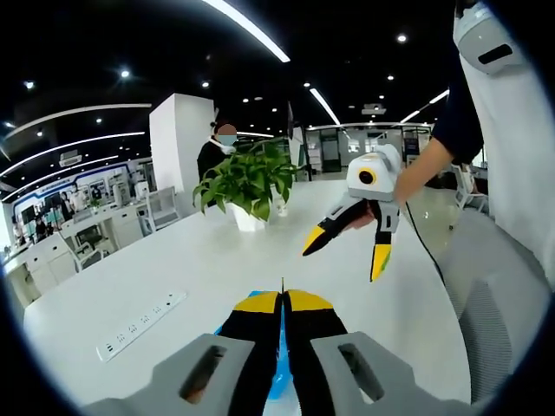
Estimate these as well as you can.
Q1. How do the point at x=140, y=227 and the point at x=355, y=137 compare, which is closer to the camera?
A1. the point at x=140, y=227

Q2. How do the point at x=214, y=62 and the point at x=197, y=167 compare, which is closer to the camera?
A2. the point at x=214, y=62

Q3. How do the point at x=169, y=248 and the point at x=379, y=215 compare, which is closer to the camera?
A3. the point at x=379, y=215

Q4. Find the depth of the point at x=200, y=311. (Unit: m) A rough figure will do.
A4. 0.3 m

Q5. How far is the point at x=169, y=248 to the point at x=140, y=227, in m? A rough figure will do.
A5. 1.9 m

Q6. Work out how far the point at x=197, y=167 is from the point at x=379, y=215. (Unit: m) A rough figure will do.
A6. 3.3 m

